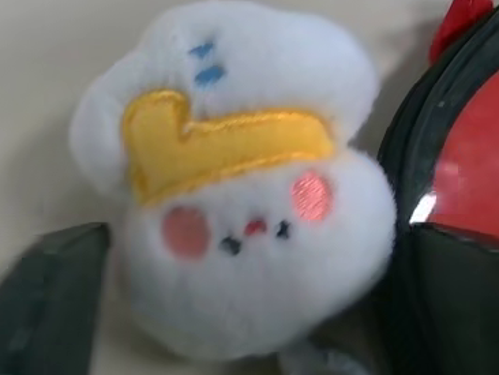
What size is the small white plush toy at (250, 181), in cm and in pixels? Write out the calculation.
Actual size ~ 6.2 cm
Opposite edges: (183, 6), (307, 331)
Apparent size = sqrt((307 - 183)**2 + (331 - 6)**2) = 348 px
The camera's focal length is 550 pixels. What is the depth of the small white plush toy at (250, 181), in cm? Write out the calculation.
Depth = focal length * actual size / apparent size = 550 * 6.2 / 348 = 9.8 cm
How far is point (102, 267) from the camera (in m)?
0.11
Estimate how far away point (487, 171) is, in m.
0.12
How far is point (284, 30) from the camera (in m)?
0.10
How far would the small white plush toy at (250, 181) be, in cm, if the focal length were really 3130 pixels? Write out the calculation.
Depth = focal length * actual size / apparent size = 3130 * 6.2 / 348 = 55.8 cm
